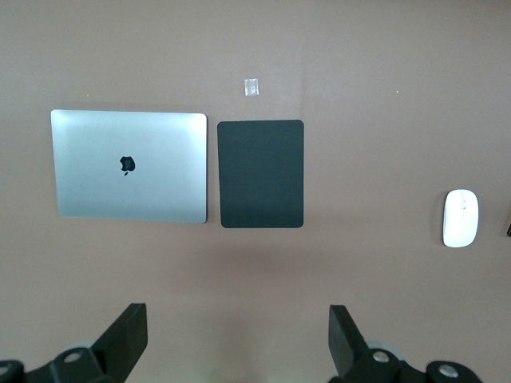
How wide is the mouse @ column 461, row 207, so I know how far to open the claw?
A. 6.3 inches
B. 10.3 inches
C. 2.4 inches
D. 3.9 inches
C. 2.4 inches
